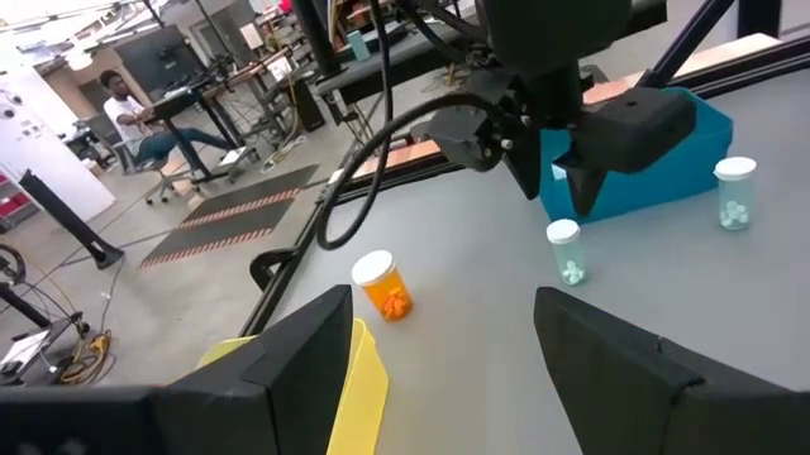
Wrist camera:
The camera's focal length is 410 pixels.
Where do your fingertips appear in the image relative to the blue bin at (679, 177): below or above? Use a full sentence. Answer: In the image, the fingertips are below the blue bin at (679, 177).
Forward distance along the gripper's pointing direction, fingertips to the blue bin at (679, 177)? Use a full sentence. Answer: For the fingertips to be even with the blue bin, the arm must advance 31 cm.
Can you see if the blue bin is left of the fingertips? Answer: no
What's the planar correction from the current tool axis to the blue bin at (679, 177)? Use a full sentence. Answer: Aligning the claw with the blue bin at (679, 177) in gripper coordinates takes 26 cm to the right and 3 cm down.
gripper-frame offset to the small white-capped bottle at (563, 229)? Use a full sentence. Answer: The TCP reaches the small white-capped bottle at (563, 229) after a tool-frame translation of 13 cm to the right, 7 cm down and 25 cm forward.
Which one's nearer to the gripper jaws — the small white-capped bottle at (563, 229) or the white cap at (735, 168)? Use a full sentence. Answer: Out of the small white-capped bottle at (563, 229) and the white cap at (735, 168), the TCP is closer to the small white-capped bottle.
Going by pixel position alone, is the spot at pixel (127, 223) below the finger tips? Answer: No.
